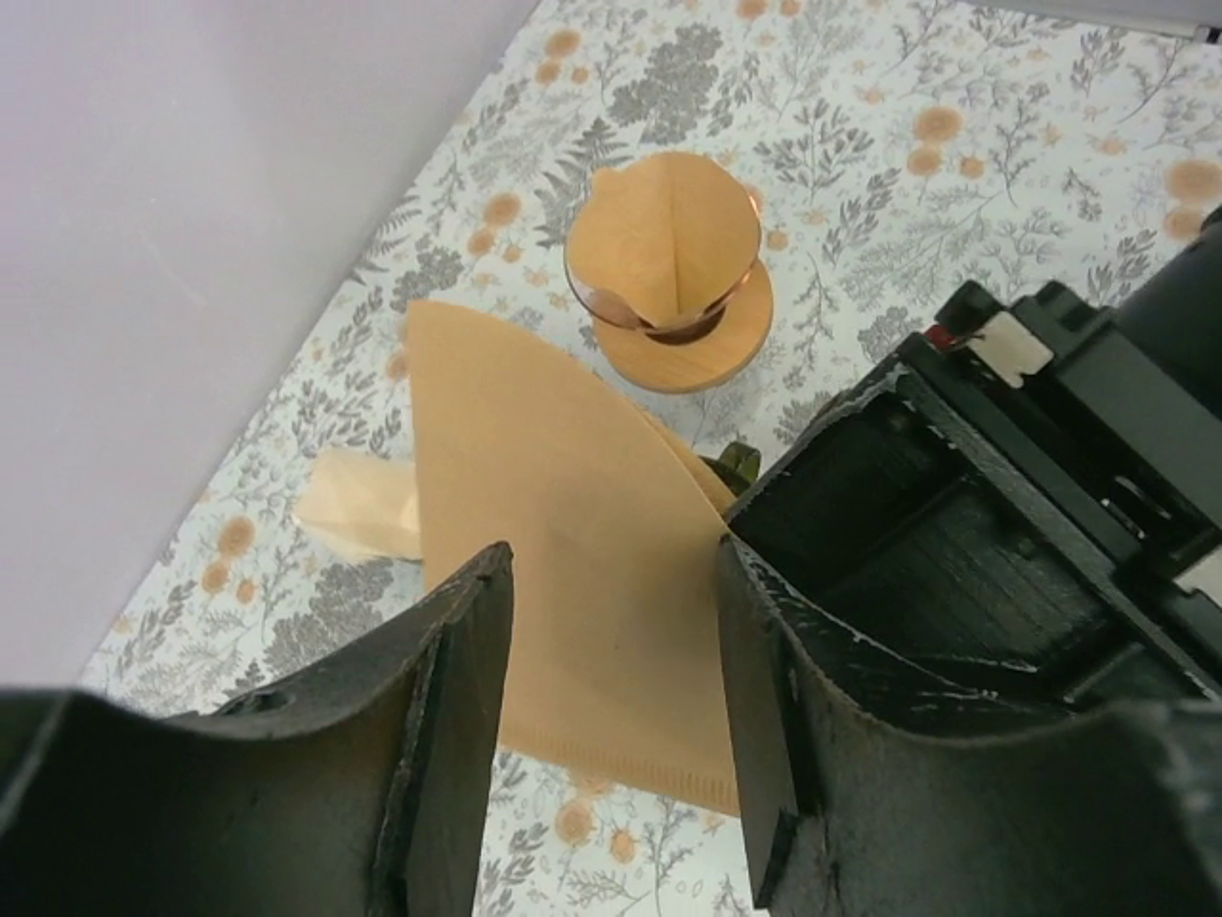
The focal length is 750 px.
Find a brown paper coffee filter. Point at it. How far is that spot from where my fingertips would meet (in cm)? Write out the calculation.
Where the fingertips would meet: at (612, 559), depth ≈ 14.9 cm
Brown paper coffee filter: at (663, 234), depth ≈ 46.4 cm
Ahead = object depth - fingertip depth = 46.4 - 14.9 = 31.5 cm
Right of the fingertips ≈ 2.7 cm
Down from the fingertips ≈ -16.0 cm
Total distance = √(ahead² + right² + down²) = √(31.5² + 2.7² + (-16.0)²) = 35.4 cm
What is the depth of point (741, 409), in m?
0.613
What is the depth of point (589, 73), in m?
0.781
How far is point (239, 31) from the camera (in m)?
0.592
